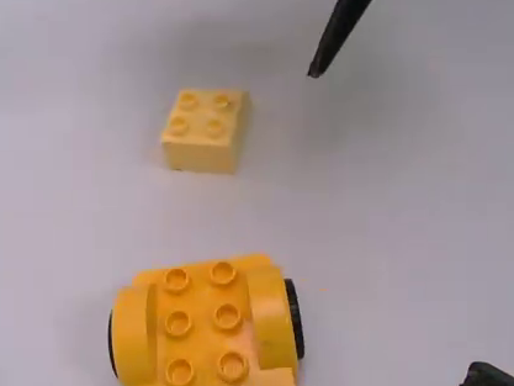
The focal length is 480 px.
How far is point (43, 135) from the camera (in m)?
0.256
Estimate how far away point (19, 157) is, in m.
0.248
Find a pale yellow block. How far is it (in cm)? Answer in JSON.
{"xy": [206, 123], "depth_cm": 21.0}
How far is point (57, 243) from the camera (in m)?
0.210
